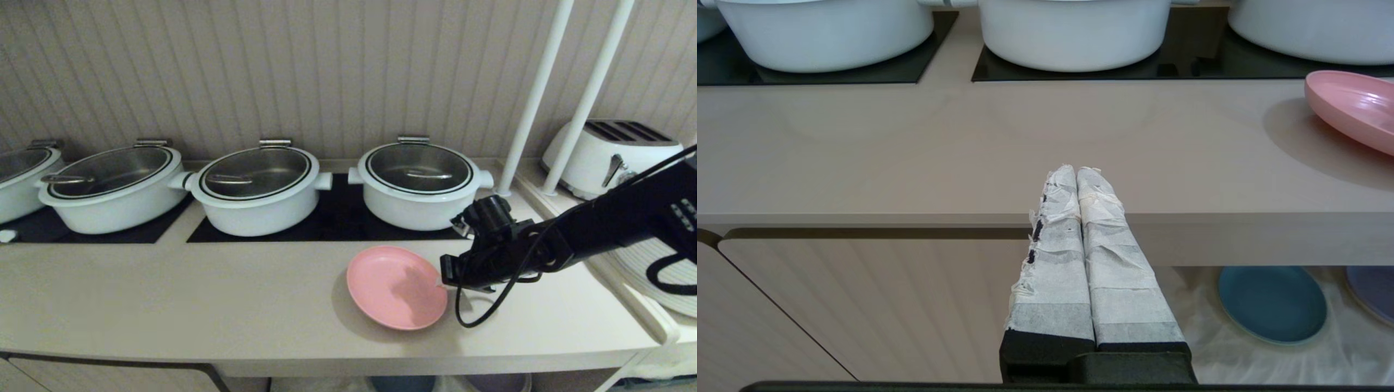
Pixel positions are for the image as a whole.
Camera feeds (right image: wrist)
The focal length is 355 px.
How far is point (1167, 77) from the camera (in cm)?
46.1
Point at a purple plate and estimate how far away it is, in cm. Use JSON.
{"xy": [1372, 291], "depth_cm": 63.2}
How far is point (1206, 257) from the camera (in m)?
0.342
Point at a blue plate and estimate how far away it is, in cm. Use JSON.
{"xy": [1272, 305], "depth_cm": 65.4}
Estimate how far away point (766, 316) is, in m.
0.421
